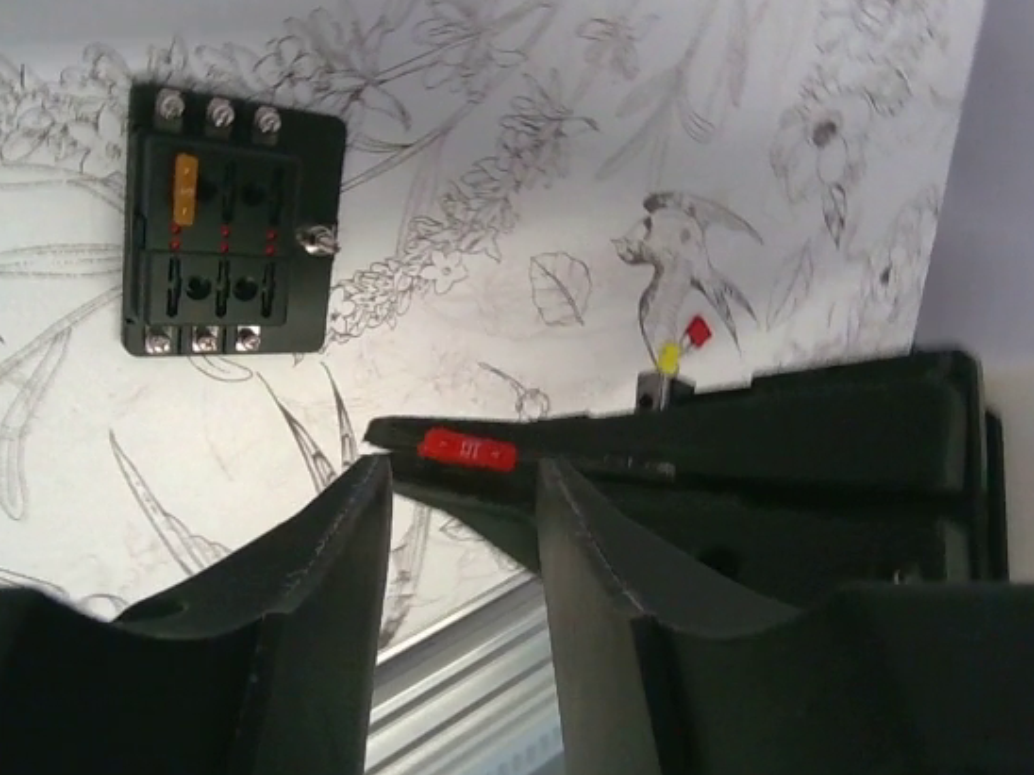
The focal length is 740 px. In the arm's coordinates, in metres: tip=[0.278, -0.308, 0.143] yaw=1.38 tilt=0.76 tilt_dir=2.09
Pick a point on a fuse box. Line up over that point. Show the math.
Fuse box: at (225, 219)
Where the gripper would land: (406, 447)
Error right in the image ~ 0.001 m
Error up in the image ~ 0.032 m
Image right, in the arm's axes = (cos(yaw), sin(yaw)) = (cos(1.38), sin(1.38)) = (0.190, 0.982)
Image up, in the arm's axes = (-sin(yaw), cos(yaw)) = (-0.982, 0.190)
Move = error right * image right + error up * image up = 0.001 * (0.190, 0.982) + 0.032 * (-0.982, 0.190) = (-0.031, 0.007) m
New position = tip + move = (0.278, -0.308) + (-0.031, 0.007) = (0.247, -0.301) m
Length of the move = sqrt((-0.031)**2 + 0.007**2) = 0.032 m
Lined up to begin with (within 0.02 m)? 0.032 >= 0.02, so no
